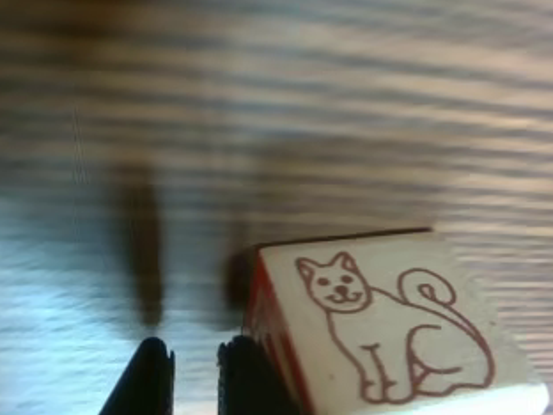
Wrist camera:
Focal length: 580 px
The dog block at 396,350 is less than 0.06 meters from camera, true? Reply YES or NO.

NO.

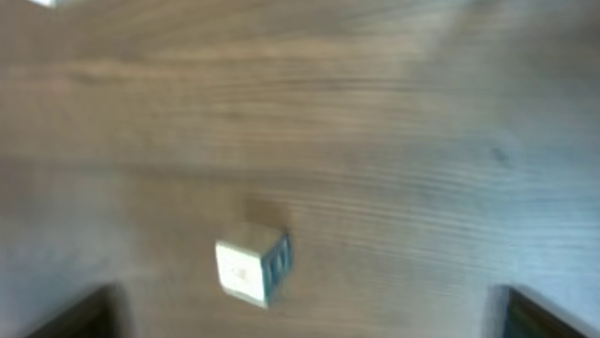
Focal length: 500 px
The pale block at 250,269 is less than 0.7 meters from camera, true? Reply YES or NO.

YES.

